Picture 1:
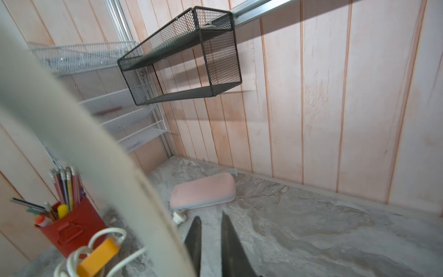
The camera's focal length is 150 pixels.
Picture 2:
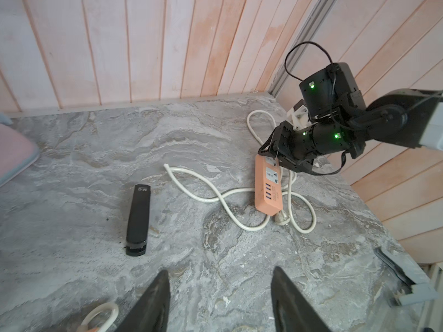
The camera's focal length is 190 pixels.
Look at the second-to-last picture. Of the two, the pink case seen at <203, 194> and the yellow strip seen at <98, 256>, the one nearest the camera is the yellow strip.
